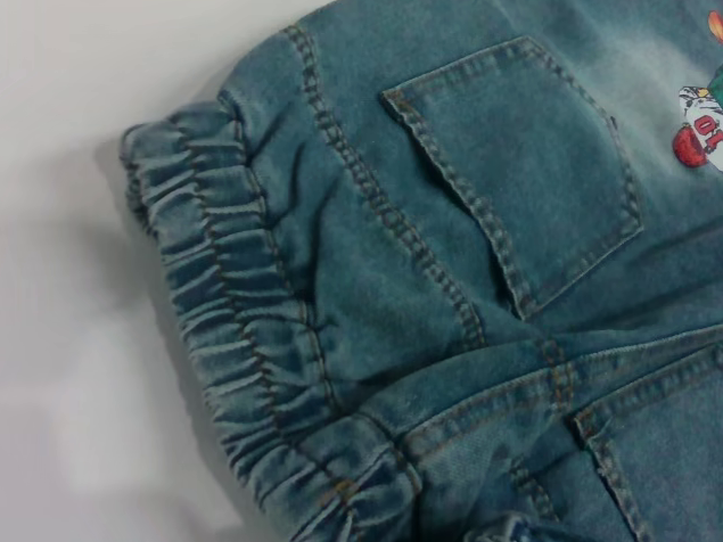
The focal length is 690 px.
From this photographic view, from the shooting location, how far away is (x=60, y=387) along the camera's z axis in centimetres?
21.1

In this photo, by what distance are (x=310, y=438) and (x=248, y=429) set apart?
20mm

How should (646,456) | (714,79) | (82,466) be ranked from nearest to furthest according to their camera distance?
(82,466) → (646,456) → (714,79)

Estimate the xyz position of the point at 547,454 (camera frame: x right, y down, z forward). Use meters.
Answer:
(0.072, 0.072, 0.272)

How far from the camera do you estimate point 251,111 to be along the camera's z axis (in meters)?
0.251

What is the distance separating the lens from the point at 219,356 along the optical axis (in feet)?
0.731

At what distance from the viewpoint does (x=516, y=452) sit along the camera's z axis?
0.802 feet

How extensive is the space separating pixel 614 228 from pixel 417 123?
4.71 inches

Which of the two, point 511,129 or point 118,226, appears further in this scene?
point 511,129

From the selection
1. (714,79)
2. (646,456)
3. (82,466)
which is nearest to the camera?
(82,466)

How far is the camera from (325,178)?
0.269 m

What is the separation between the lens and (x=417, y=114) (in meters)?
0.310

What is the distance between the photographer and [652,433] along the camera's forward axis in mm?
296

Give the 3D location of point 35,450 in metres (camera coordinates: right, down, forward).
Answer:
(-0.094, 0.052, 0.202)

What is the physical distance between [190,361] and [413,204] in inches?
4.41

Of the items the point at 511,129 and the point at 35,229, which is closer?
the point at 35,229

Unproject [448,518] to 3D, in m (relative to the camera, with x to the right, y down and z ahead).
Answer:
(0.028, 0.082, 0.230)

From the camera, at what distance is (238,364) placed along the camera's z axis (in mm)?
224

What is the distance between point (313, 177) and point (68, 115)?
0.291ft

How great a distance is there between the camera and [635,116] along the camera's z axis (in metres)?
0.396

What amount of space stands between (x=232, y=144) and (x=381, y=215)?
0.067 m

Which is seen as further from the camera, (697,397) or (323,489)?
(697,397)

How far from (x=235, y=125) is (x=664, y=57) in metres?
0.308
